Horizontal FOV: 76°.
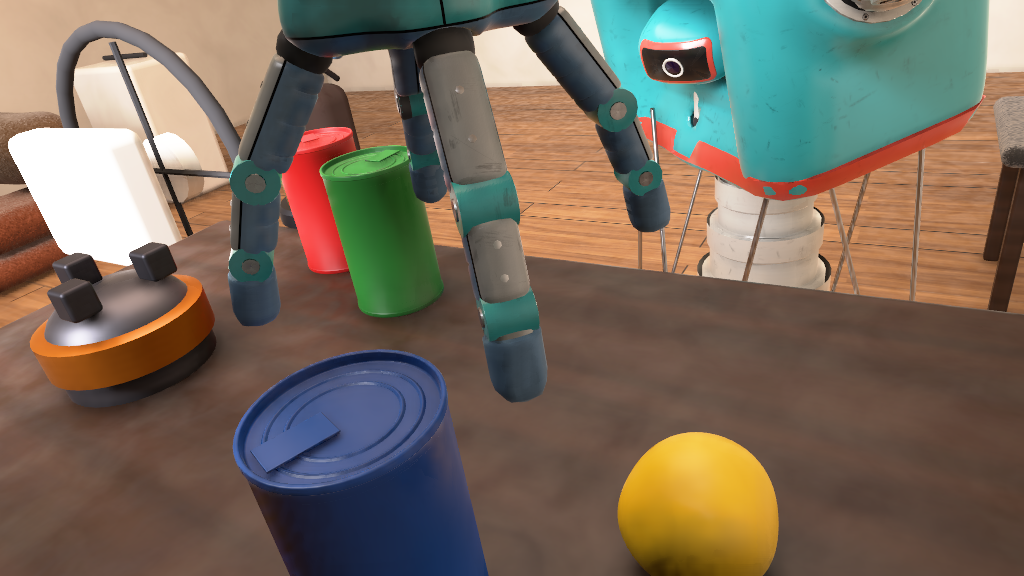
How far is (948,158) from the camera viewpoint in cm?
250.1

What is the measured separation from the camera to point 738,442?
324 millimetres

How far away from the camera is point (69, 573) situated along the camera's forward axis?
312 mm

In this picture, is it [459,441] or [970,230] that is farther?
[970,230]

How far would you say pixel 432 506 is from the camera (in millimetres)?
202

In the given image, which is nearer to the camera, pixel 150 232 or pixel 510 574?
pixel 510 574

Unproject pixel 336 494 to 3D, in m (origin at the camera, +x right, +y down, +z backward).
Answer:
(-0.049, 0.057, -0.183)

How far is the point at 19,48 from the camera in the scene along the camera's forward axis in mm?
3763

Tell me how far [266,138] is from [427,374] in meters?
0.09

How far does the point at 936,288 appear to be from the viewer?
1.74 m

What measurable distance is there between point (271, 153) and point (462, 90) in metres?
0.07

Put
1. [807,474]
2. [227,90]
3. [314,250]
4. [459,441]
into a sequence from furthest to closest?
[227,90], [314,250], [459,441], [807,474]

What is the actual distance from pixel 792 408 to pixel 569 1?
4.46 metres

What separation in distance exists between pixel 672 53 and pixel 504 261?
0.60 meters

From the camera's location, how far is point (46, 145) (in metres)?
0.92

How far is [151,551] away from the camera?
316mm

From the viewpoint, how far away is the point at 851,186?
2.40 meters

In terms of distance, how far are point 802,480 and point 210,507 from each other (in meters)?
0.29

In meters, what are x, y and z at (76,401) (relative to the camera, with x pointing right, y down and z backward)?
(-0.291, 0.076, -0.441)

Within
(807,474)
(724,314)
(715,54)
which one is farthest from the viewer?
(715,54)

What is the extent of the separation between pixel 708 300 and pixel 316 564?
32.1 cm

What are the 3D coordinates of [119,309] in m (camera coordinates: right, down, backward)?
(-0.254, 0.014, -0.426)

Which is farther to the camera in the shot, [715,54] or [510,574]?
[715,54]
